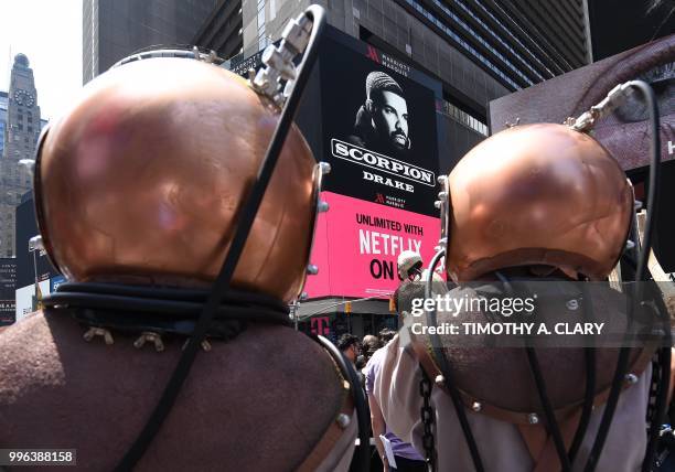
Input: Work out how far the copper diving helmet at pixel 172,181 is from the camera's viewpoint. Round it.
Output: 38 in
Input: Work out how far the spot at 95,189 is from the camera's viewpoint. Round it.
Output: 38 in
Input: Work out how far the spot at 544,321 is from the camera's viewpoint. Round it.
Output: 51 in
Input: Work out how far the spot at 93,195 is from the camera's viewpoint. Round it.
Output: 38 in
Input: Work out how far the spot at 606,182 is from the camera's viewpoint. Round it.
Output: 51 in
